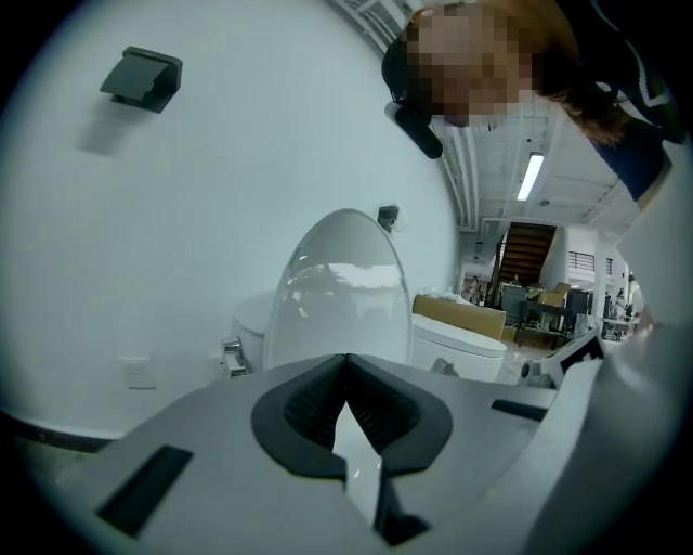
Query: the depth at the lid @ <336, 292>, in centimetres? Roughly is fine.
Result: 28 cm
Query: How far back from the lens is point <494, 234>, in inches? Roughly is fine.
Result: 146 in
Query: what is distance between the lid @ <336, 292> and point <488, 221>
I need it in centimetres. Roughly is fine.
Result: 486 cm
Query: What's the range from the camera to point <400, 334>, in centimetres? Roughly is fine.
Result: 39 cm
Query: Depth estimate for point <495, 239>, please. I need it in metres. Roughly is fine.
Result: 3.82 m
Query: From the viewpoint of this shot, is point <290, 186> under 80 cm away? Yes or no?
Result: yes
